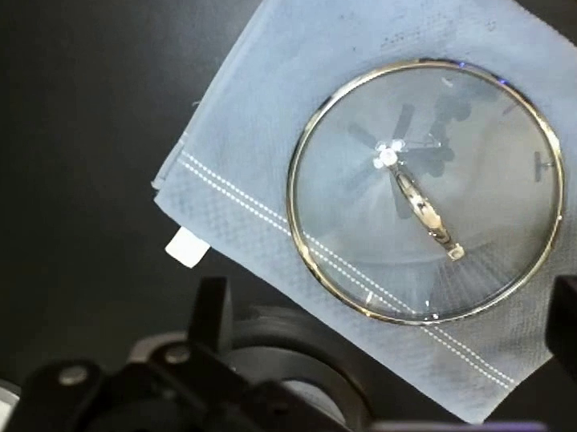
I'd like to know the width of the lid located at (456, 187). 24.8 cm
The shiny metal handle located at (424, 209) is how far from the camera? 48.1 cm
